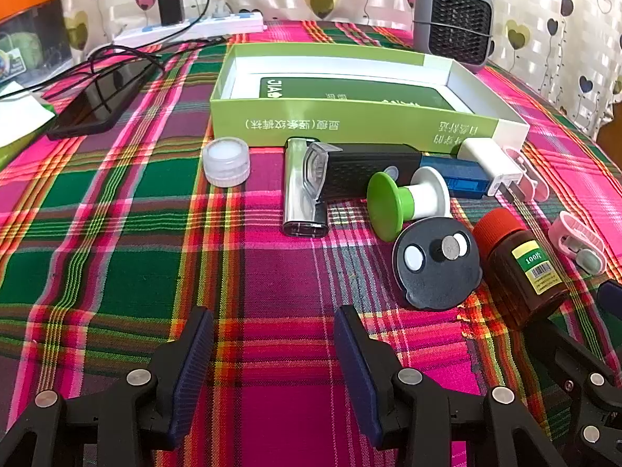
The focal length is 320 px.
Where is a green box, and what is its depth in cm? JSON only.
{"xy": [417, 120], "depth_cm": 18.8}
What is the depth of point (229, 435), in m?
0.095
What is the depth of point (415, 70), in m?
0.290
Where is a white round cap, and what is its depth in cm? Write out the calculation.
Pixel: (224, 155)
Edges: (203, 164), (249, 159)
Size in pixels = √((249 − 203)² + (164 − 159)²) = 46 px
Actual size ≈ 2.6 cm
Distance from the camera = focal length × actual size / size in pixels = 320 × 2.6 / 46 = 18.1 cm
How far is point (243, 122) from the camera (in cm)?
19.3
